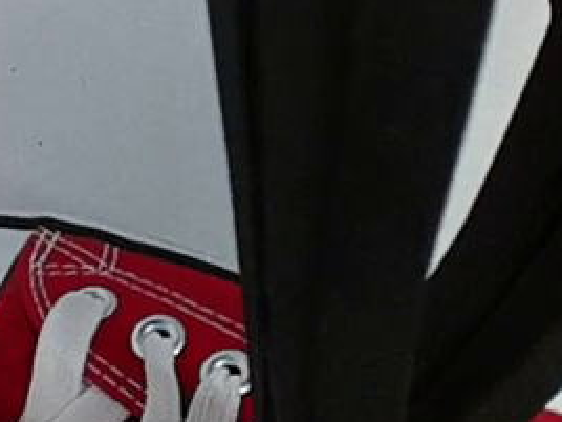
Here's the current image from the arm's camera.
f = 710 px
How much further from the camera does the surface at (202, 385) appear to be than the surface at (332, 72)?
0.085 meters more distance.
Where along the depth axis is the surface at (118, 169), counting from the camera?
About 0.201 meters.
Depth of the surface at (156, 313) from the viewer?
About 0.135 meters from the camera.
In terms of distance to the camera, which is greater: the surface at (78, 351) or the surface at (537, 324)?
The surface at (78, 351).
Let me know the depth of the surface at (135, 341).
I'd say 0.130 meters.
